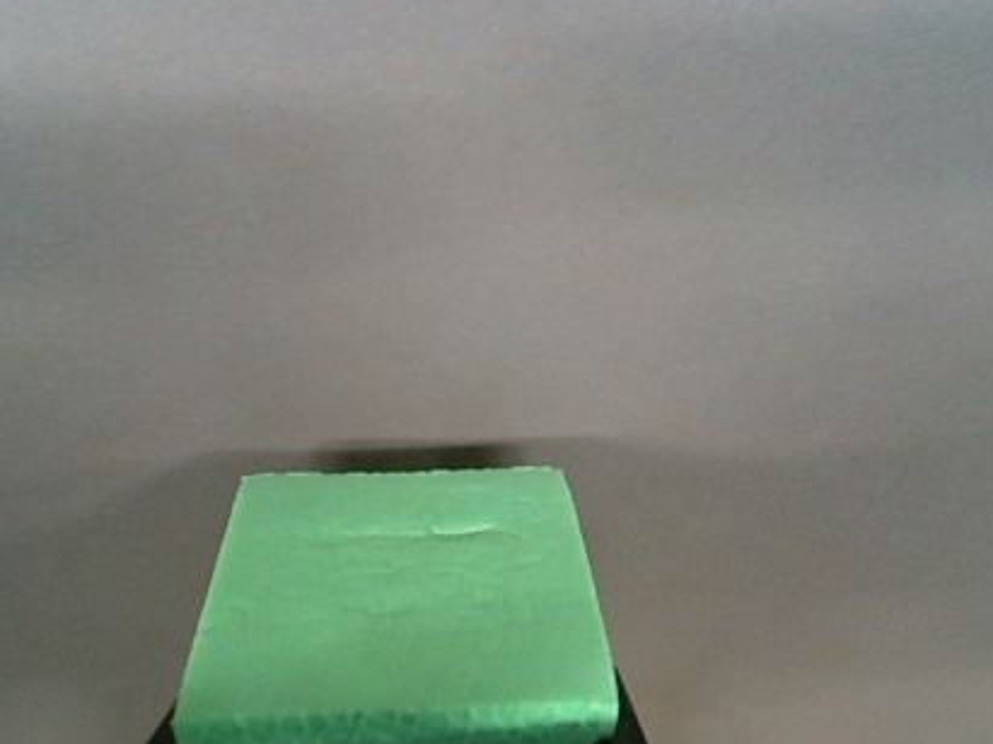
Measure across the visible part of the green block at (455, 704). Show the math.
Real size ≈ 5.7 cm
Opposite edges: (179, 704), (617, 704)
Apparent size = 617 - 179 = 438 px
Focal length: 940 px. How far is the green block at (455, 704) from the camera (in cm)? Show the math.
Distance from the camera = focal length * real size / apparent size = 940 * 5.7 / 438 = 12.2 cm
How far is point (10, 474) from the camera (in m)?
0.194
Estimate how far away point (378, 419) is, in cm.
19.1
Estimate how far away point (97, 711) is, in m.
0.218
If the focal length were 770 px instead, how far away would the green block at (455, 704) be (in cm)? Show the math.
Distance from the camera = focal length * real size / apparent size = 770 * 5.7 / 438 = 10.0 cm
